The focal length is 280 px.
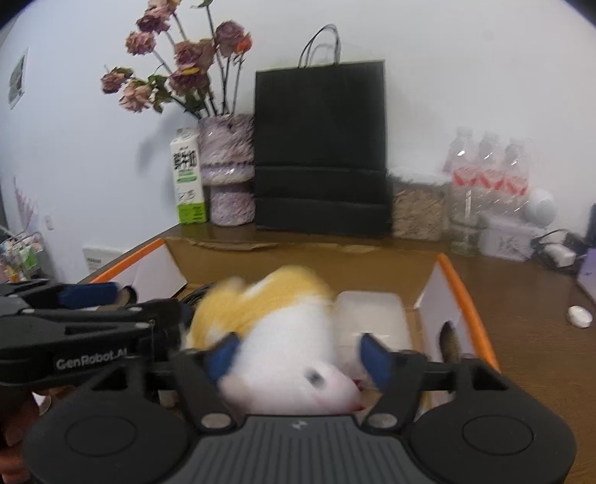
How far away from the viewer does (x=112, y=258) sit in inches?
38.13

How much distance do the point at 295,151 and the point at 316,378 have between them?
1.545 feet

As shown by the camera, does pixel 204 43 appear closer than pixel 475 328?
No

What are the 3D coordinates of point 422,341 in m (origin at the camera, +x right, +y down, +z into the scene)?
(0.118, 0.092, 0.237)

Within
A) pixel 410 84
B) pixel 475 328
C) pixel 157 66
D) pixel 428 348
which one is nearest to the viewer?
pixel 475 328

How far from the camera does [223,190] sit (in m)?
0.586

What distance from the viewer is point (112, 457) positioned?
0.107 feet

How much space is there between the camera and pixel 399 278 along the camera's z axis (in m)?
0.281

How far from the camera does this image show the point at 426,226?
0.486 meters

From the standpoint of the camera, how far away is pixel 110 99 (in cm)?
72.8

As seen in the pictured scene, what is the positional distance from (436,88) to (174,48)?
51.5 cm

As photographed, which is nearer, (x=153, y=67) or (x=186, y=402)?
(x=186, y=402)

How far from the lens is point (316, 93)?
0.466 m

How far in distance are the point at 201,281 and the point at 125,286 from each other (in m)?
0.104

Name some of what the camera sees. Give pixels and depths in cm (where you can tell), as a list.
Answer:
- small white round lid (580, 316)
- white packet (372, 319): 21.4 cm

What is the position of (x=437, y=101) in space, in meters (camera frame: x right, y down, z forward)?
(0.287, -0.301, 0.485)

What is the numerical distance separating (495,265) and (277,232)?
1.349 feet

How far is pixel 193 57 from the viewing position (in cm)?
40.0
